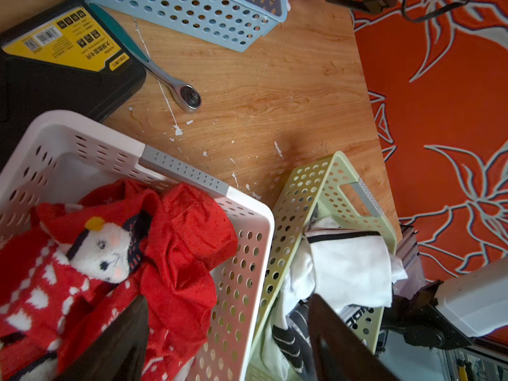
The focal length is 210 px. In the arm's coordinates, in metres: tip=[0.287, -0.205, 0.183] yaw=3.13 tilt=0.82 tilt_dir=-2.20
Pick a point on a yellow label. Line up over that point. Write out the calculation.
Yellow label: at (71, 41)
Spot straight below the gripper: (171, 272)
Offset right in the picture ≈ -0.083 m
Offset up in the picture ≈ 0.188 m
Picture right, in the arm's axes = (cos(yaw), sin(yaw)) = (cos(3.13), sin(3.13)) = (-1.000, 0.012)
Picture up, in the arm's axes = (-sin(yaw), cos(yaw)) = (-0.012, -1.000)
Move = offset right * picture right + offset up * picture up = -0.083 * (-1.000, 0.012) + 0.188 * (-0.012, -1.000) = (0.081, -0.189) m
Goal = tip + move = (0.287, -0.205) + (0.081, -0.189) = (0.368, -0.394) m
Length of the move = sqrt(0.081^2 + (-0.189)^2) = 0.206 m
Already lined up (within 0.02 m)? 0.206 >= 0.02, so no
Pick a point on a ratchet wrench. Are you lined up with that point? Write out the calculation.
Ratchet wrench: at (185, 94)
Spot straight below the gripper: (171, 272)
Offset right in the picture ≈ 0.032 m
Offset up in the picture ≈ 0.179 m
Picture right, in the arm's axes = (cos(yaw), sin(yaw)) = (cos(3.13), sin(3.13)) = (-1.000, 0.012)
Picture up, in the arm's axes = (-sin(yaw), cos(yaw)) = (-0.012, -1.000)
Move = offset right * picture right + offset up * picture up = 0.032 * (-1.000, 0.012) + 0.179 * (-0.012, -1.000) = (-0.034, -0.179) m
Goal = tip + move = (0.287, -0.205) + (-0.034, -0.179) = (0.253, -0.384) m
Length of the move = sqrt((-0.034)^2 + (-0.179)^2) = 0.182 m
Lined up (within 0.02 m)? 0.182 >= 0.02, so no
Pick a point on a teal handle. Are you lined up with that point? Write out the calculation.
Teal handle: at (111, 24)
Spot straight below the gripper: (171, 272)
Offset right in the picture ≈ -0.053 m
Offset up in the picture ≈ 0.227 m
Picture right, in the arm's axes = (cos(yaw), sin(yaw)) = (cos(3.13), sin(3.13)) = (-1.000, 0.012)
Picture up, in the arm's axes = (-sin(yaw), cos(yaw)) = (-0.012, -1.000)
Move = offset right * picture right + offset up * picture up = -0.053 * (-1.000, 0.012) + 0.227 * (-0.012, -1.000) = (0.050, -0.228) m
Goal = tip + move = (0.287, -0.205) + (0.050, -0.228) = (0.337, -0.433) m
Length of the move = sqrt(0.050^2 + (-0.228)^2) = 0.233 m
Lined up (within 0.02 m)? 0.233 >= 0.02, so no
